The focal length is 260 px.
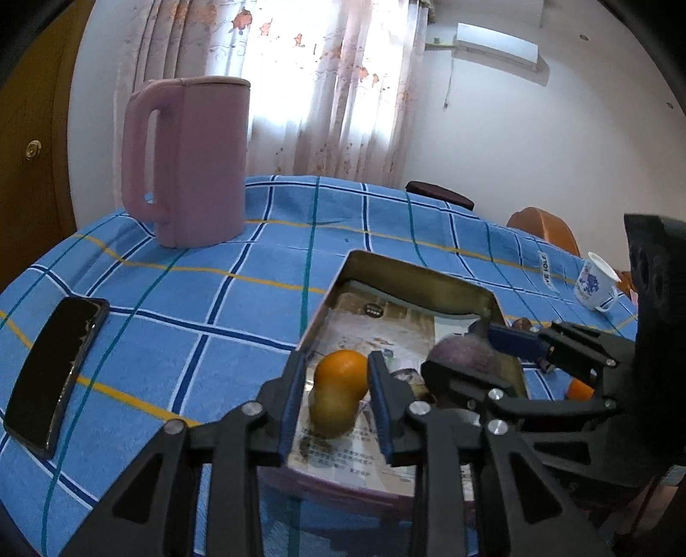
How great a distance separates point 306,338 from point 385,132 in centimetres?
214.6

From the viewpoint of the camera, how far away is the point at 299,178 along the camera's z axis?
0.412m

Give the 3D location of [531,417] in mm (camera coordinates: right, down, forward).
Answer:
(79, 50, 74)

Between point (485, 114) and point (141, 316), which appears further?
point (485, 114)

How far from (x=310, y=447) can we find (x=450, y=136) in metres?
2.673

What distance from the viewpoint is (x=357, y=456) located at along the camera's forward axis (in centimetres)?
12.9

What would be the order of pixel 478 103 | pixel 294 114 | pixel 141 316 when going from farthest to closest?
pixel 478 103, pixel 294 114, pixel 141 316

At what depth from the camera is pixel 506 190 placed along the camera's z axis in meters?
1.945

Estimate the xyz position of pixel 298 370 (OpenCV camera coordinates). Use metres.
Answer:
(-0.015, 0.031, 0.102)

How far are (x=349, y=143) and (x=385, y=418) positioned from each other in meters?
1.688

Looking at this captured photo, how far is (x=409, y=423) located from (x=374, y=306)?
0.176 metres

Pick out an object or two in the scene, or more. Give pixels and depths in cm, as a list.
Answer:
- blue checked table (215,300): 21.2 cm
- orange (341,369): 14.1 cm
- yellow-brown fruit (332,411): 12.8 cm

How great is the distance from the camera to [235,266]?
26.4 centimetres

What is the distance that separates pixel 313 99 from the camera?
1.077 metres

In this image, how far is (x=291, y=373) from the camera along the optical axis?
0.325 ft

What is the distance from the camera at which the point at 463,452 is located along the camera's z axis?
6.1cm

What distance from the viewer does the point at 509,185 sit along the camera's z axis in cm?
191.1
